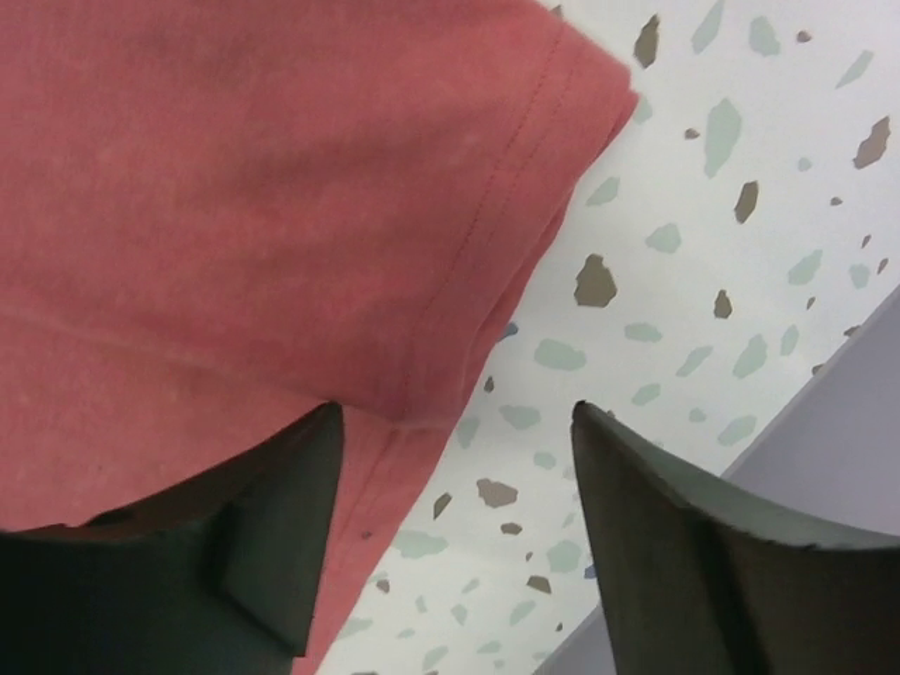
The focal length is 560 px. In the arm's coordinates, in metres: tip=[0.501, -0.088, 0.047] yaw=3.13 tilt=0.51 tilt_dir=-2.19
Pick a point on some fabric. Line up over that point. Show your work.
Fabric: at (276, 207)
Where the gripper would land: (434, 374)
Offset right in the image ≈ -0.039 m
Offset up in the image ≈ 0.053 m
Image right, in the arm's axes = (cos(yaw), sin(yaw)) = (cos(3.13), sin(3.13)) = (-1.000, 0.012)
Image up, in the arm's axes = (-sin(yaw), cos(yaw)) = (-0.012, -1.000)
Move = offset right * image right + offset up * image up = -0.039 * (-1.000, 0.012) + 0.053 * (-0.012, -1.000) = (0.038, -0.053) m
New position = tip + move = (0.501, -0.088) + (0.038, -0.053) = (0.539, -0.141) m
Length of the move = sqrt(0.038^2 + (-0.053)^2) = 0.065 m
Already lined up (within 0.02 m)? 0.065 >= 0.02, so no
